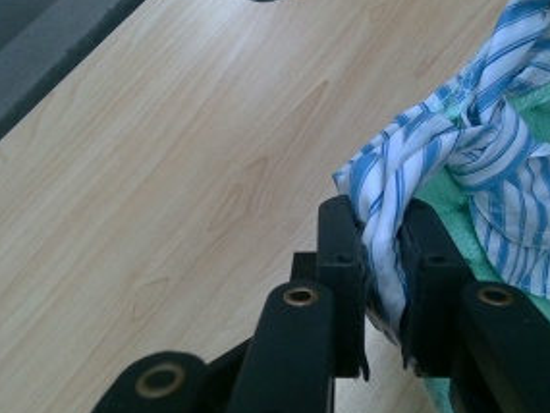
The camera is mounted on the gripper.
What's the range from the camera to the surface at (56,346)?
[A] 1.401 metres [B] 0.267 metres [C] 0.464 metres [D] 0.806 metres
B

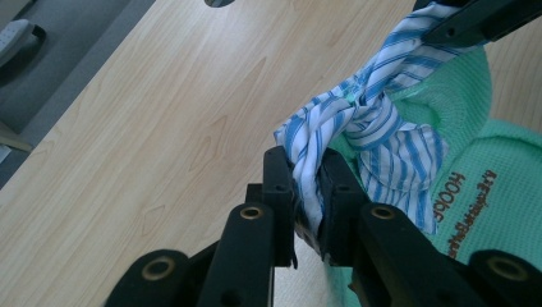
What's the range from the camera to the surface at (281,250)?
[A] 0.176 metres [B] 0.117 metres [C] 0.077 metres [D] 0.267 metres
C

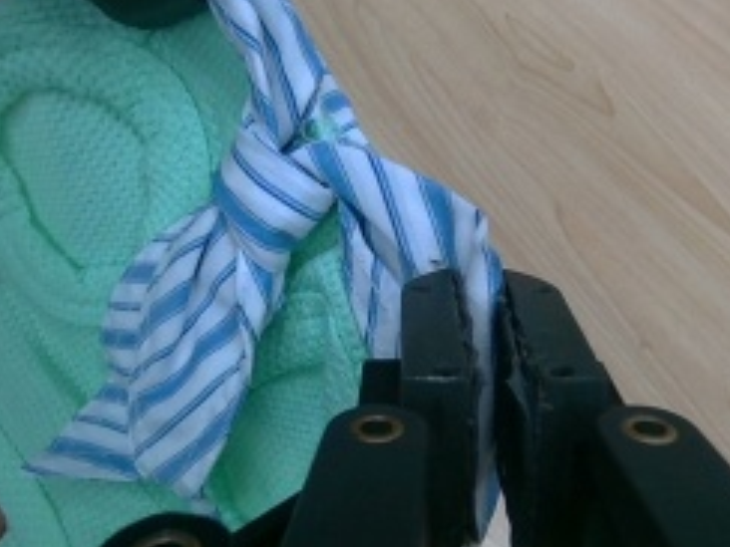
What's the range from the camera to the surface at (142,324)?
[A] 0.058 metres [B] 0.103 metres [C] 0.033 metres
B

